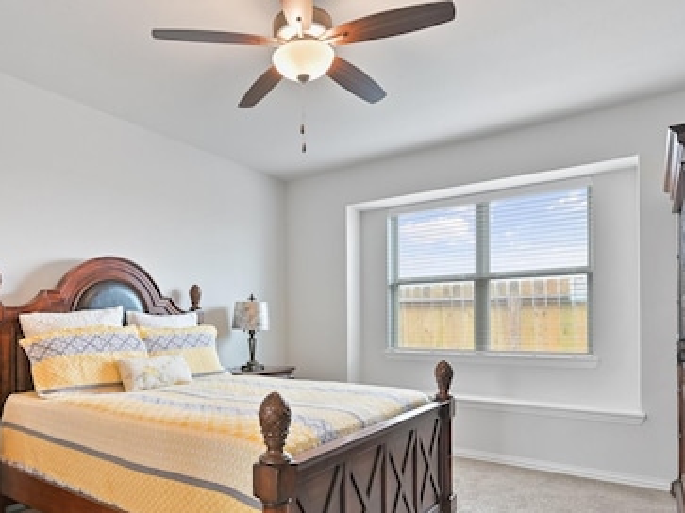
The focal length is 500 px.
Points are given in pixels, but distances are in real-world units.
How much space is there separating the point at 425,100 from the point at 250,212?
214 centimetres

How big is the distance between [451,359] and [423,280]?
80 cm

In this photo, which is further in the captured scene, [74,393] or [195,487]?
[74,393]

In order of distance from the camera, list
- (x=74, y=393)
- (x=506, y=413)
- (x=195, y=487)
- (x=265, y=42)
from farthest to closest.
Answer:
(x=506, y=413) > (x=74, y=393) > (x=265, y=42) > (x=195, y=487)

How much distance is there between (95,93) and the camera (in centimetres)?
339

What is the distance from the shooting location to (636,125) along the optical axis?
12.6 feet

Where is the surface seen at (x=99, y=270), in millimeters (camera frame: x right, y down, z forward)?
(-1748, 108, 3430)

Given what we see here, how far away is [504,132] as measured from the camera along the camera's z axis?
433 centimetres

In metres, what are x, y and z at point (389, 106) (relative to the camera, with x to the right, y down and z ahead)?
(0.30, -1.03, 3.74)

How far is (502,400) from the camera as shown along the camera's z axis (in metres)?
4.24

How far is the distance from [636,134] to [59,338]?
4.06 m

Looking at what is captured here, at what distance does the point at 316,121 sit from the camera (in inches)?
156

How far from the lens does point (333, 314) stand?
16.8ft

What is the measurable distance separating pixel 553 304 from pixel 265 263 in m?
2.71

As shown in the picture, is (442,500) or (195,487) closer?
(195,487)

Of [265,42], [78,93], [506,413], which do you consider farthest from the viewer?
[506,413]

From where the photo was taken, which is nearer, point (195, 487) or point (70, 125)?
point (195, 487)

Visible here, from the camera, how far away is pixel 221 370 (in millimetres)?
3644

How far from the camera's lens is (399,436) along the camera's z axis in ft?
7.81

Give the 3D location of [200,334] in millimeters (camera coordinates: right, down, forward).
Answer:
(-1063, 590, 3590)

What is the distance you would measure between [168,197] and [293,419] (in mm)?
2800

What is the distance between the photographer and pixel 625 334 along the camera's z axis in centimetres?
396

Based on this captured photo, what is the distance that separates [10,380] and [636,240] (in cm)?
442
